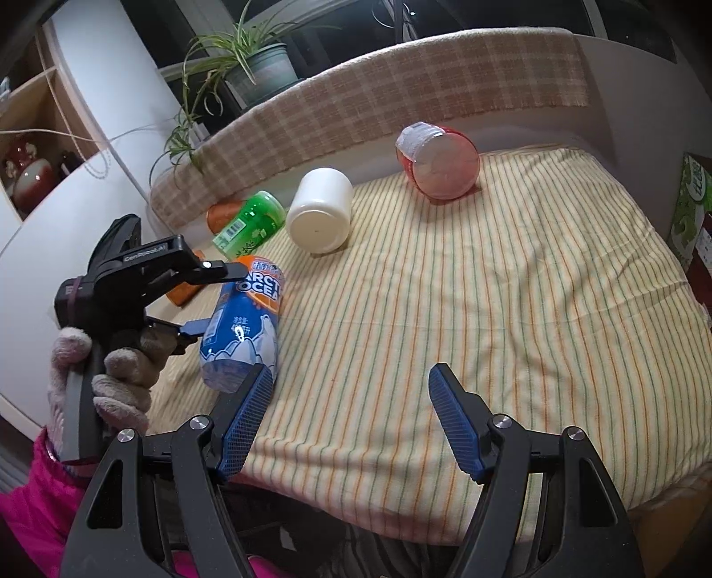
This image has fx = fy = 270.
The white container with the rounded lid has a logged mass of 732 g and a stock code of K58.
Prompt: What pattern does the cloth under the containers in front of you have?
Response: Thin coloured stripes

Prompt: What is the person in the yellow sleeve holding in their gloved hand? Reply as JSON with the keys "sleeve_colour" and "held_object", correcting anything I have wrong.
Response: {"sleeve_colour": "bright pink, not yellow", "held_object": "a black hand-held gripper"}

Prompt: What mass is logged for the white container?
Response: 732 g

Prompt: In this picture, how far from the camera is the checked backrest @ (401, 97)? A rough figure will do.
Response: 317 millimetres.

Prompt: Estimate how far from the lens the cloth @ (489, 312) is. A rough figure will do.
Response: It's about 181 millimetres away.

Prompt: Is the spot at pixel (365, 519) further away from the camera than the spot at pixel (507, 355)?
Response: No.

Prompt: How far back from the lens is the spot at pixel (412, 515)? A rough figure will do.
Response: The spot at pixel (412, 515) sits about 115 millimetres away.

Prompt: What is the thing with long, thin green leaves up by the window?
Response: It is a potted plant with trailing leaves.

